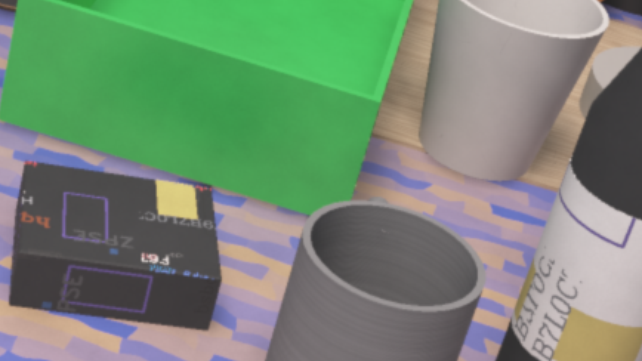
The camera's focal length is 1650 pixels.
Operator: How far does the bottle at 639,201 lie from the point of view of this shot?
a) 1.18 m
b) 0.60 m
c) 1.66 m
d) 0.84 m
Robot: b
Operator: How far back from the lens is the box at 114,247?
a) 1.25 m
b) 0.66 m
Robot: b
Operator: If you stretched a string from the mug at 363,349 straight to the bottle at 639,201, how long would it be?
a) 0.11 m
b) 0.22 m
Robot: a
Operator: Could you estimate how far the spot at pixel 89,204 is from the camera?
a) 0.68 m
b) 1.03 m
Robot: a
